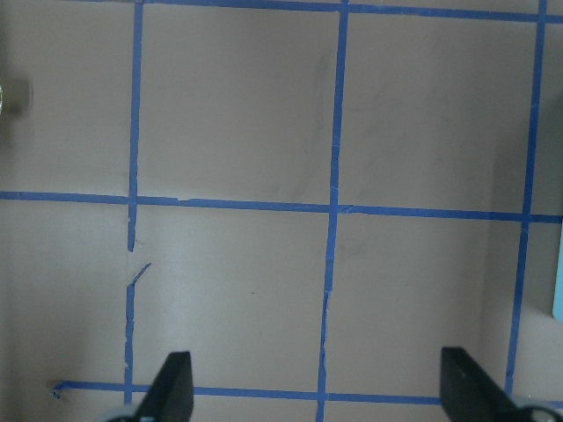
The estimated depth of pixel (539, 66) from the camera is 19.2 inches.
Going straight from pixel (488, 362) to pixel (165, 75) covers 21.2 inches.
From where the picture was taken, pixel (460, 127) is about 19.4 inches away.
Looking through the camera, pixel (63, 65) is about 19.1 inches away.
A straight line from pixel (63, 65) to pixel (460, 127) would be 19.1 inches long.
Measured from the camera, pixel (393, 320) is 20.2 inches away.
